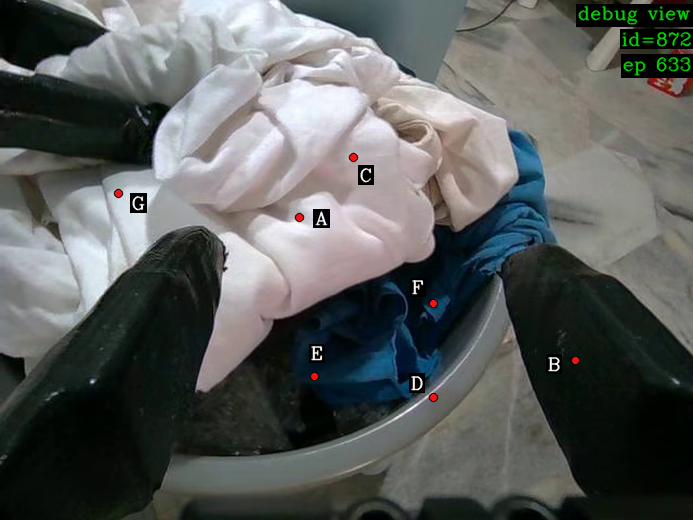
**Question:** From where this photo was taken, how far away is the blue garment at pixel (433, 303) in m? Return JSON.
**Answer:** {"answer_m": 0.268}

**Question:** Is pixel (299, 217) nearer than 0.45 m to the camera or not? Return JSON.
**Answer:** {"answer": true}

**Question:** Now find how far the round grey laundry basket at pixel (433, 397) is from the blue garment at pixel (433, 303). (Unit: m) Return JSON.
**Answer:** {"answer_m": 0.063}

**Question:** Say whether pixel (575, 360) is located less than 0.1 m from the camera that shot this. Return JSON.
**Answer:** {"answer": true}

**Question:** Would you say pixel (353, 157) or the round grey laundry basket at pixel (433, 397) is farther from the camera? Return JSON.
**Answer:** {"answer": "round grey laundry basket at pixel (433, 397)"}

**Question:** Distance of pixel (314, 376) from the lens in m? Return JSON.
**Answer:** {"answer_m": 0.228}

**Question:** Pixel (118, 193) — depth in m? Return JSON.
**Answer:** {"answer_m": 0.180}

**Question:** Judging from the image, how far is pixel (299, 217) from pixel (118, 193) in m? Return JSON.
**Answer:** {"answer_m": 0.073}

